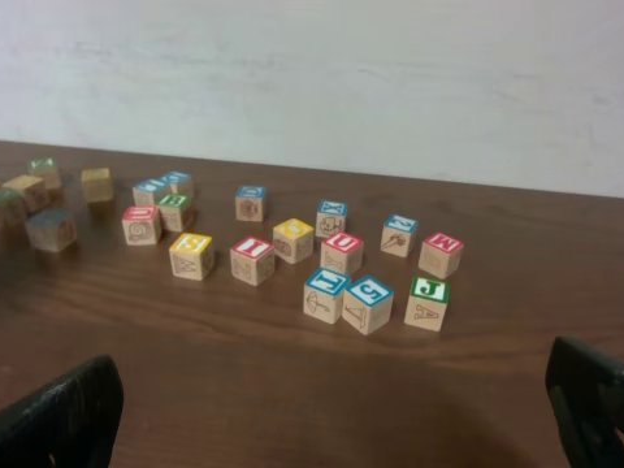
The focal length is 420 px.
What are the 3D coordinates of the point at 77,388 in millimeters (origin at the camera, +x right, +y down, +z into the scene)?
(-45, 29, 81)

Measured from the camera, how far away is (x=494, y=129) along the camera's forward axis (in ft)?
1.845

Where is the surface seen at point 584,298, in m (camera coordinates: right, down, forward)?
(0.257, 0.061, 0.389)

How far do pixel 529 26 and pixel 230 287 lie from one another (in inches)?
18.21

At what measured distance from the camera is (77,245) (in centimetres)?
43.6

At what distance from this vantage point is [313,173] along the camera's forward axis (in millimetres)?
611

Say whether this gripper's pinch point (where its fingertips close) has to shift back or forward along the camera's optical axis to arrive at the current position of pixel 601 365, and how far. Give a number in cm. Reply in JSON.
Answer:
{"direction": "back", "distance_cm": 1.8}

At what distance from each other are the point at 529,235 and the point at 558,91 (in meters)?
0.199

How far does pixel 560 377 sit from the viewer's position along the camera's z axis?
89mm

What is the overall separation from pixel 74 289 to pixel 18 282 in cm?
5.4

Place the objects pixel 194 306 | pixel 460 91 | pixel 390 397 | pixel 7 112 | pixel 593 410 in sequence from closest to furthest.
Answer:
pixel 593 410 → pixel 390 397 → pixel 194 306 → pixel 460 91 → pixel 7 112

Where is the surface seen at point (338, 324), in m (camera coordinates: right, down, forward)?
(0.023, 0.075, 0.351)

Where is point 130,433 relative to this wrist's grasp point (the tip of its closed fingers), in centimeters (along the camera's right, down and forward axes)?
(-11.5, 8.9, 16.8)

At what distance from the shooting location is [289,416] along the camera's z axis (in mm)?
277

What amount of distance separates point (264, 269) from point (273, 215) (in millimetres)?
126

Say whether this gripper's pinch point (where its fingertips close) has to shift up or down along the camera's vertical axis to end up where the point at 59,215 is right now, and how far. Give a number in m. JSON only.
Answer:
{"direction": "up", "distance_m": 0.053}

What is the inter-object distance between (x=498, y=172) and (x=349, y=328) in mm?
377

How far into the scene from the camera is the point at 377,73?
548mm

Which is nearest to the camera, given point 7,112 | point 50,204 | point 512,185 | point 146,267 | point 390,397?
point 390,397

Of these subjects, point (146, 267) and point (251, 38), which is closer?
point (146, 267)

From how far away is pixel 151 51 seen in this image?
57.6cm

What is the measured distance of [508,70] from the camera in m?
0.524

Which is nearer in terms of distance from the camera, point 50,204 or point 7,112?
point 50,204

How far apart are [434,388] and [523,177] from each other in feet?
1.339

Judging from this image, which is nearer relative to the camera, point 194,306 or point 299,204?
point 194,306

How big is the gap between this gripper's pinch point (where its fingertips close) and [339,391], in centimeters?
21.5

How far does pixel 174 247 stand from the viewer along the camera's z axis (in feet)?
1.265
